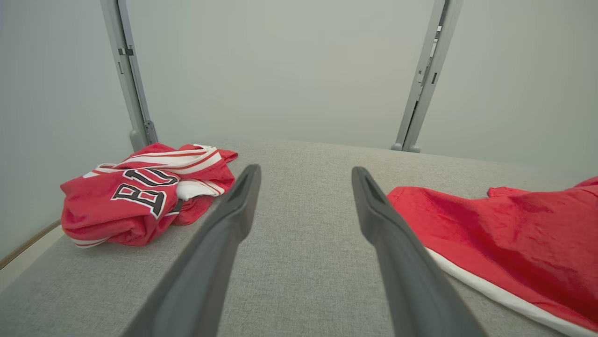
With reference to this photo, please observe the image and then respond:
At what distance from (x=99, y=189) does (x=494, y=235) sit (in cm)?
42.6

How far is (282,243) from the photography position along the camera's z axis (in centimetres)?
25.6

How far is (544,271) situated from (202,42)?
35.79 inches

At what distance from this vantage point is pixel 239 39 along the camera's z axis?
0.73 meters

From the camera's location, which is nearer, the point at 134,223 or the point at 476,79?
the point at 134,223

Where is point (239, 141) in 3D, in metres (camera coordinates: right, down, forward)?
(-0.123, -0.046, 0.484)

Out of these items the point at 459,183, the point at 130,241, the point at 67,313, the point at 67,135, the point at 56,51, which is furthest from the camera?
the point at 67,135

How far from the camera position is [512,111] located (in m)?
0.76

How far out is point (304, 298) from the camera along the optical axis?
0.21m

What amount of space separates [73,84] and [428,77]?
1.01 meters

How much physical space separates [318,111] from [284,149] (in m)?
0.41

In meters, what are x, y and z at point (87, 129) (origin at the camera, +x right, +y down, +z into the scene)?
(-0.565, -0.090, 0.596)

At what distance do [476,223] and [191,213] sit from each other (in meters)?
0.34

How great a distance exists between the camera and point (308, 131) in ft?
2.84

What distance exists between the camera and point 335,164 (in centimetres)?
41.2

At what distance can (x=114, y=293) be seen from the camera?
0.667ft

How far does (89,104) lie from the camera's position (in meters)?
0.59

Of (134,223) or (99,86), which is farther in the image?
(99,86)

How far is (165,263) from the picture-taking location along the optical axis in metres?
0.23

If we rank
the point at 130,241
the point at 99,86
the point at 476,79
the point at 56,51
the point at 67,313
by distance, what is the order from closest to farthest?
the point at 67,313 < the point at 130,241 < the point at 56,51 < the point at 99,86 < the point at 476,79

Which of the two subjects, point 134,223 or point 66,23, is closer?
point 134,223

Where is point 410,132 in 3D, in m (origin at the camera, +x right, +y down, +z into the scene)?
(0.414, -0.113, 0.842)

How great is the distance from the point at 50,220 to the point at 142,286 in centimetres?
52.8
